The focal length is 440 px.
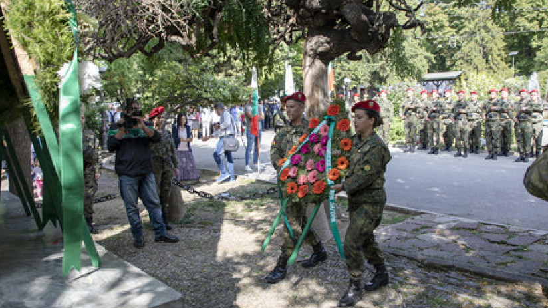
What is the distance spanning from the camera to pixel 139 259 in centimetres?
603

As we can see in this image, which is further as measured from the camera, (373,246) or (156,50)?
(156,50)

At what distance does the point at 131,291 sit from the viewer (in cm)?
282

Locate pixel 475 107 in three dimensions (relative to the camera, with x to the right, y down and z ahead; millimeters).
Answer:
(7301, -1670, 15682)

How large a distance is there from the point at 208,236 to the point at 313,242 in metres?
2.25

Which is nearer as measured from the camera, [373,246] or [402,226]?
[373,246]

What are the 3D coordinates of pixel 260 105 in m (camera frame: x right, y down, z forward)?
(-0.79, -2.84, 25.56)

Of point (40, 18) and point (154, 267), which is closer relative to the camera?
point (40, 18)

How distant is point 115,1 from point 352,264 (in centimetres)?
467

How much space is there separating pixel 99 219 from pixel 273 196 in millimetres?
3468

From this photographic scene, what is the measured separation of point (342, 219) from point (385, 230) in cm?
77

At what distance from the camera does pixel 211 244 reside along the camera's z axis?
6.50 meters

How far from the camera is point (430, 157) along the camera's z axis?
15162mm

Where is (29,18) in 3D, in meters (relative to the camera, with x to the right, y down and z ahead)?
(-1.58, -0.88, 2.88)

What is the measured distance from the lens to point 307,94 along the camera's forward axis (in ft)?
21.4

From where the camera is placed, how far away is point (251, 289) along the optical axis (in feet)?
15.7

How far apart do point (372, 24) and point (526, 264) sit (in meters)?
3.65

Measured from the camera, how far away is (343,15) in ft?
19.7

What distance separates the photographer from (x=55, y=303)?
266 centimetres

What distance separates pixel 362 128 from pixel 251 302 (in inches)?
82.1

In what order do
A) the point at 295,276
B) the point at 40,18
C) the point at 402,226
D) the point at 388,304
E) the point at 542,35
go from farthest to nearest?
1. the point at 542,35
2. the point at 402,226
3. the point at 295,276
4. the point at 388,304
5. the point at 40,18

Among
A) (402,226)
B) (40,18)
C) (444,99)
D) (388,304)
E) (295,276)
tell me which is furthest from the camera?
(444,99)

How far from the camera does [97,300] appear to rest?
2708 millimetres
